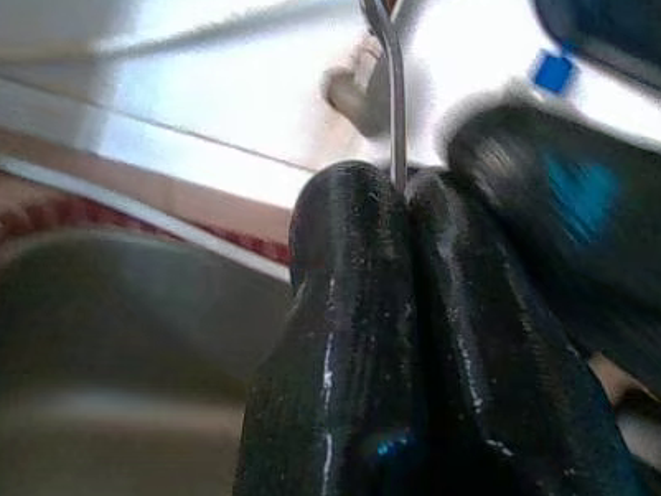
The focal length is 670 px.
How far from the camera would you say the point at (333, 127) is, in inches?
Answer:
20.7 in
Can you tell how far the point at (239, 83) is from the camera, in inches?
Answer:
19.2 in
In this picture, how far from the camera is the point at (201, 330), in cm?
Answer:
47.8 cm
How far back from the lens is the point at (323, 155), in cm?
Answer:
53.6 cm
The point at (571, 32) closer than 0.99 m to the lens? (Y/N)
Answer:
Y
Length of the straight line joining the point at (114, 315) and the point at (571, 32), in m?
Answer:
0.406 m
